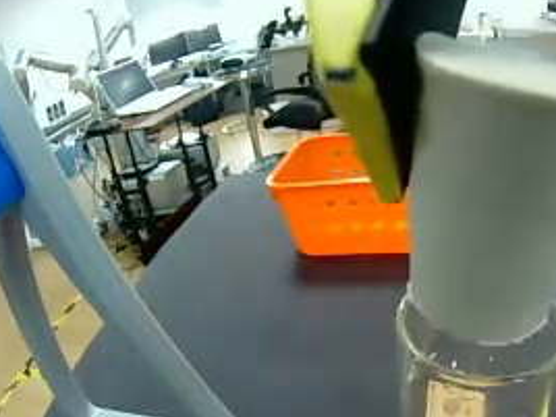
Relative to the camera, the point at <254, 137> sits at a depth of 2.71 metres.
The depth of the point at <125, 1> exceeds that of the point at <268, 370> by 5.38 metres.
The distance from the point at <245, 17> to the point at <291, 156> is 5.42 metres.
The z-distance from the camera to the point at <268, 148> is 3.29 metres.
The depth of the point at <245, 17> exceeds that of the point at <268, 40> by 2.84 metres.
